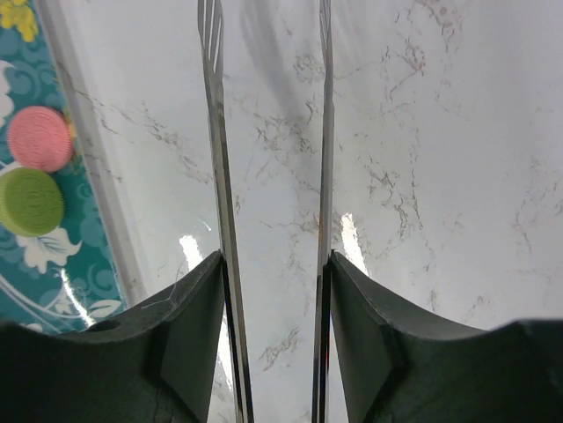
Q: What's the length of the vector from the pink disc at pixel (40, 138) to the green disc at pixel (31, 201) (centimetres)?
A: 4.6
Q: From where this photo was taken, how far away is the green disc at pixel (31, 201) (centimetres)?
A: 21.3
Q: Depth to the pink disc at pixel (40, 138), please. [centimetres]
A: 22.9
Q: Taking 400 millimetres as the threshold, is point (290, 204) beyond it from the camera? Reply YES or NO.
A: NO
